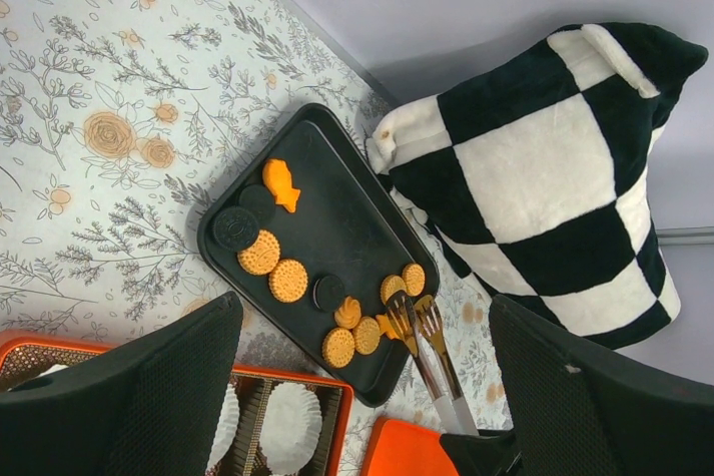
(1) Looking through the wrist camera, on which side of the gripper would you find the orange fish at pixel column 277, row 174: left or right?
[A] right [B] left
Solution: B
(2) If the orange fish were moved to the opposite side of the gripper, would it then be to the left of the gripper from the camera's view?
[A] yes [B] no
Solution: B
